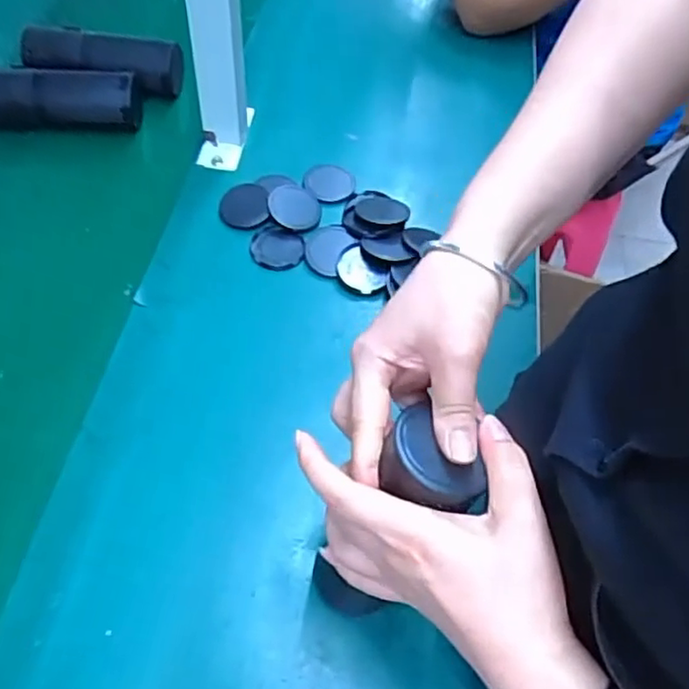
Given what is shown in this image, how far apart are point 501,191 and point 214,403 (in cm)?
29.4

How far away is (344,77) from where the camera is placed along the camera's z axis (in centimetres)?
83.4

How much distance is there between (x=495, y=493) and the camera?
0.303 metres

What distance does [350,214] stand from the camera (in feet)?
1.989

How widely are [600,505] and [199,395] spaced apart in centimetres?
34.7

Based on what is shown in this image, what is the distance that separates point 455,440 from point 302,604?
0.631 feet

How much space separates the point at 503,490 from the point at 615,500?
6.4 cm

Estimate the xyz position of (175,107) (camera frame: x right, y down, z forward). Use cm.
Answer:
(-19.3, -27.1, 73.2)

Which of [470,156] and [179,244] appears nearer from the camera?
[179,244]

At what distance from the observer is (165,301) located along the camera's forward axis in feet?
1.848

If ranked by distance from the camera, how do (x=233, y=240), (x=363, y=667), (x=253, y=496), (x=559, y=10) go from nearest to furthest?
(x=363, y=667), (x=253, y=496), (x=233, y=240), (x=559, y=10)

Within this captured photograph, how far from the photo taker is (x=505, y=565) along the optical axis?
0.941 feet

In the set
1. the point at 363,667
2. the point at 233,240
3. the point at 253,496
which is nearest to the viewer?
the point at 363,667

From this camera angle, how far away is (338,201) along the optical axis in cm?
63.2

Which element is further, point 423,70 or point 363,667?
point 423,70

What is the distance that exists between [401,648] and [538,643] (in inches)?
6.45

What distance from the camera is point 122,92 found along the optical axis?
64.4cm

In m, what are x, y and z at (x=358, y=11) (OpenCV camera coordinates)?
(0.018, -0.419, 0.814)

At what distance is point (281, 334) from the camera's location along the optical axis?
55.6cm

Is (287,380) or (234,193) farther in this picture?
(234,193)

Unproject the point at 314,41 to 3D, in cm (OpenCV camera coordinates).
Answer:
(-3.8, -38.0, 80.9)

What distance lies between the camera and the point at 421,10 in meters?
0.848

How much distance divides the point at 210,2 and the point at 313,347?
310mm
